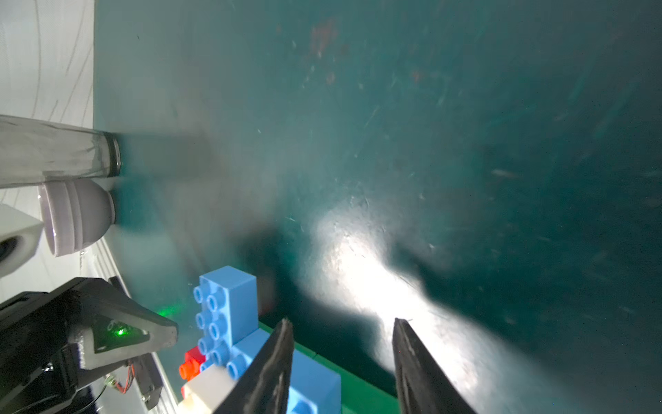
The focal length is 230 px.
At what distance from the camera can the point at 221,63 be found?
0.185 m

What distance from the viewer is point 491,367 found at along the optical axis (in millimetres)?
101

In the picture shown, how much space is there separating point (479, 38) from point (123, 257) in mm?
501

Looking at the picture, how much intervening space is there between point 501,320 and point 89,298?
10.38 inches

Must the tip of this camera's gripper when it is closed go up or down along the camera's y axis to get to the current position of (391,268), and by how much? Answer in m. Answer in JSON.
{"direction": "up", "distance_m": 0.020}

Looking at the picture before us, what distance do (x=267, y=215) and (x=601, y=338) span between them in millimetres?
173

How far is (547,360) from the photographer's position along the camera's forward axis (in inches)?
3.57

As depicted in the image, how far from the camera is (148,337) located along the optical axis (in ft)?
0.606

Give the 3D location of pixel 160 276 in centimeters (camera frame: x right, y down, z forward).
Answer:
(-21.5, 8.3, 29.0)

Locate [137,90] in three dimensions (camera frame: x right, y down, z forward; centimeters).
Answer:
(-23.6, -12.9, 28.1)

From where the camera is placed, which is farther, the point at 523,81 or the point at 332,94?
the point at 332,94

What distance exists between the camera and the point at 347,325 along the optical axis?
14.0cm

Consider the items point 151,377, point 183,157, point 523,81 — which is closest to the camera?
point 523,81

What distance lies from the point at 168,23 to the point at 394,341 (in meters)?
0.315

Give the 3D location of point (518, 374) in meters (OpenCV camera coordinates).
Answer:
(0.078, 0.066, 0.096)

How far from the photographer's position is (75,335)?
0.576ft

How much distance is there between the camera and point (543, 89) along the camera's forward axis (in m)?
0.085

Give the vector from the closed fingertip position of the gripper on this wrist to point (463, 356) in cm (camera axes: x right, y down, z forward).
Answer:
(5.5, 1.4, 1.2)

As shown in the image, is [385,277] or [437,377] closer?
[437,377]

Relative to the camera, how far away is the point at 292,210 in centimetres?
15.7

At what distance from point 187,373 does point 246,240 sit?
0.095 m

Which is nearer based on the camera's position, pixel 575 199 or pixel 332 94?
pixel 575 199

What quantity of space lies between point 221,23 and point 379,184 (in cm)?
17.6

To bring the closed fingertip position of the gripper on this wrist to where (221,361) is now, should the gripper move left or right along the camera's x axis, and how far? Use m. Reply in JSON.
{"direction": "left", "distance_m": 0.069}

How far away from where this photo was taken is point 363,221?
0.128 m

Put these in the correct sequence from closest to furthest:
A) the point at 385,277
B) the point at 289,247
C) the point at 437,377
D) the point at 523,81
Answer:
the point at 437,377 → the point at 523,81 → the point at 385,277 → the point at 289,247

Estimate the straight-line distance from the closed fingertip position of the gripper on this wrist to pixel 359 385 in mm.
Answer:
53
